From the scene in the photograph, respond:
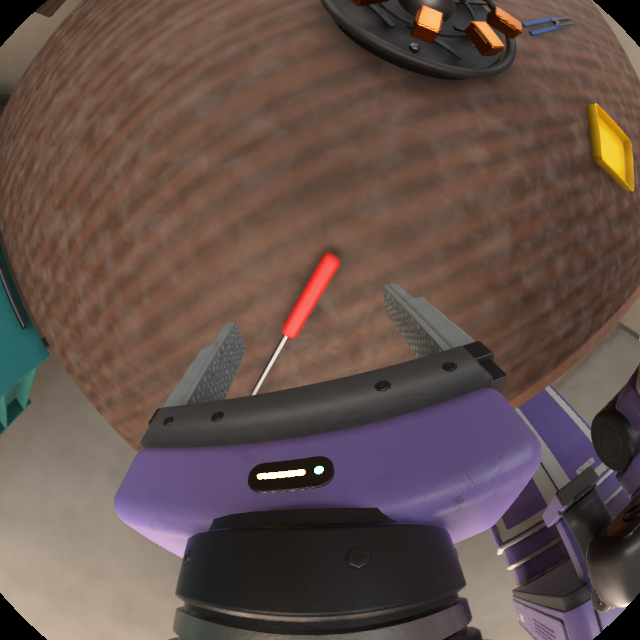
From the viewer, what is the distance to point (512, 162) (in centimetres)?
23.7

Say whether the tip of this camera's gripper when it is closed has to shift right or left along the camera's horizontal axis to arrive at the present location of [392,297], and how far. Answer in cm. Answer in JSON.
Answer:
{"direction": "right", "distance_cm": 5.2}

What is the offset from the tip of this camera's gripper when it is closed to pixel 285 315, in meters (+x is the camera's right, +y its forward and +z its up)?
(-0.040, 0.149, 0.005)

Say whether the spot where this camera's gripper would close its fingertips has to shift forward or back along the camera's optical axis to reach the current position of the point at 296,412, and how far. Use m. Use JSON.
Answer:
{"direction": "back", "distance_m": 0.120}

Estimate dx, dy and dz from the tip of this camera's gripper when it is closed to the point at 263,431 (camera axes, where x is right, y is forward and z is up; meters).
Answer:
(-0.008, -0.124, -0.031)

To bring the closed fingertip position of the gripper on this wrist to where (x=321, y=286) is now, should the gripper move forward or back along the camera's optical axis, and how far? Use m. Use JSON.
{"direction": "forward", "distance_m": 0.111}

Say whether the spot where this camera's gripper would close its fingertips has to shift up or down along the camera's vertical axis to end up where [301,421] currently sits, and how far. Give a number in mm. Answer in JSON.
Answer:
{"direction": "down", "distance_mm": 28}

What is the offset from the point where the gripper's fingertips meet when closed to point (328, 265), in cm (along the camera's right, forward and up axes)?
(1.6, 10.1, 6.1)

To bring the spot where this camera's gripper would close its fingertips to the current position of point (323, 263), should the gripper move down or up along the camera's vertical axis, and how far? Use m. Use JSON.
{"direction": "up", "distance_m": 0.063}

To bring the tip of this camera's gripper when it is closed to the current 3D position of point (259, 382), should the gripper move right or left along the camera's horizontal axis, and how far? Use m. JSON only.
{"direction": "left", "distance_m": 0.085}

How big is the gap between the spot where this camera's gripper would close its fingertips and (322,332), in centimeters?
16.0

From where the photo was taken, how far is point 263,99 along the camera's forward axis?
8.75 inches

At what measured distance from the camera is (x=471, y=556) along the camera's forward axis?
0.814 m

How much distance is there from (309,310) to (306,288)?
2.8 cm

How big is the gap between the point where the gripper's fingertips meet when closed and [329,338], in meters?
0.165

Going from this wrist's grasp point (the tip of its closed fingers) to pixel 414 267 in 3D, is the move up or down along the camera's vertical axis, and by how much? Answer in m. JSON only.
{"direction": "up", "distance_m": 0.066}

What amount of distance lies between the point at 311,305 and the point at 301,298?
1.5 cm

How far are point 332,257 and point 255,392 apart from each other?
23.7 cm

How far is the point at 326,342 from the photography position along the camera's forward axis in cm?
35.0

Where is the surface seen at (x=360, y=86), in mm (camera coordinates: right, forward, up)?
(50, 214, 286)
